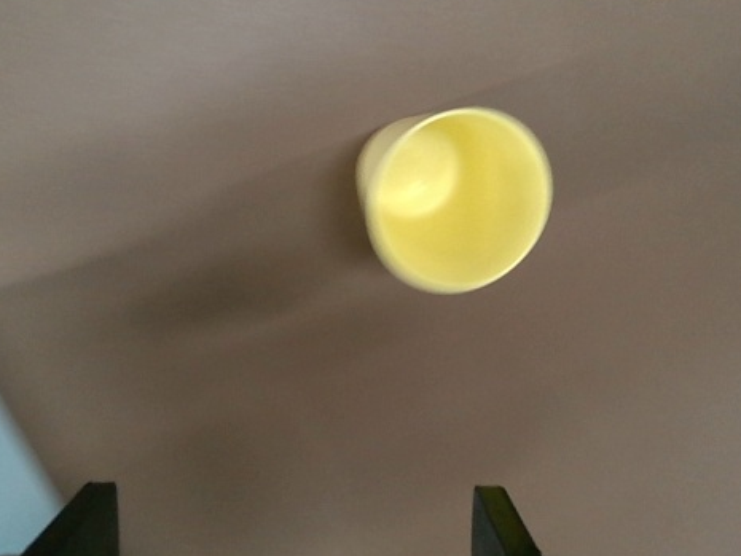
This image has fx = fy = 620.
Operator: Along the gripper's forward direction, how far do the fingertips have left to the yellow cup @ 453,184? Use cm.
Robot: 18.2 centimeters
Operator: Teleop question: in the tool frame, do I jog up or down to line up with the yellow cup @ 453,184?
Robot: up
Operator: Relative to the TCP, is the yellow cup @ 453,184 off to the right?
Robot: yes
